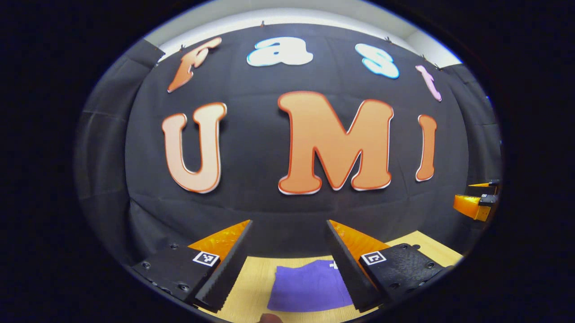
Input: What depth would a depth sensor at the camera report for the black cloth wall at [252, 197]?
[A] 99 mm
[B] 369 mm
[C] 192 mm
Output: B
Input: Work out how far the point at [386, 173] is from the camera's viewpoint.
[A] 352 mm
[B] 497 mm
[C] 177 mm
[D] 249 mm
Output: A
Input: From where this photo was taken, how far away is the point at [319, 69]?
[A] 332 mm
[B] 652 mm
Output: A
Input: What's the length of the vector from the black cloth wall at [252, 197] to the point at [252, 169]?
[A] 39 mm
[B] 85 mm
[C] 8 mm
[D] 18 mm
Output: B
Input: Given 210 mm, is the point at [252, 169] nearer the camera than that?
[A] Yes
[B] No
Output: B
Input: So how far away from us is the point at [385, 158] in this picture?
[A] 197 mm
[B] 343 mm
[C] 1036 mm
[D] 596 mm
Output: B
